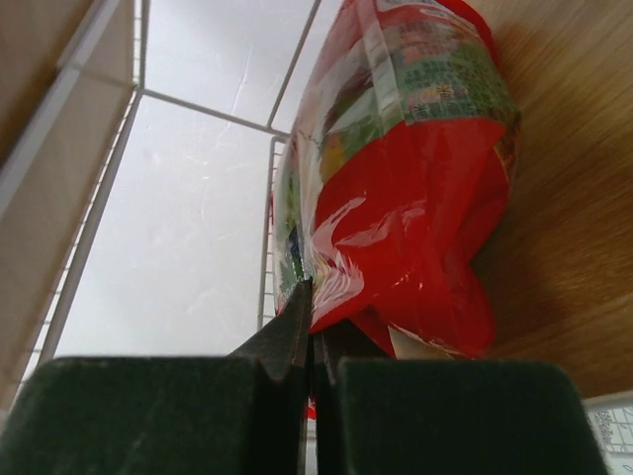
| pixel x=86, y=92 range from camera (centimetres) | 15 |
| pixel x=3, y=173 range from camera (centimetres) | 10 |
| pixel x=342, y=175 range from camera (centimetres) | 11 |
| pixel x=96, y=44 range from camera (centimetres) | 15 |
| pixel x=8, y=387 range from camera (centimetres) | 14 |
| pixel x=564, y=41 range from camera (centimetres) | 13 |
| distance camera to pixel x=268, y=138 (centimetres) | 53 |
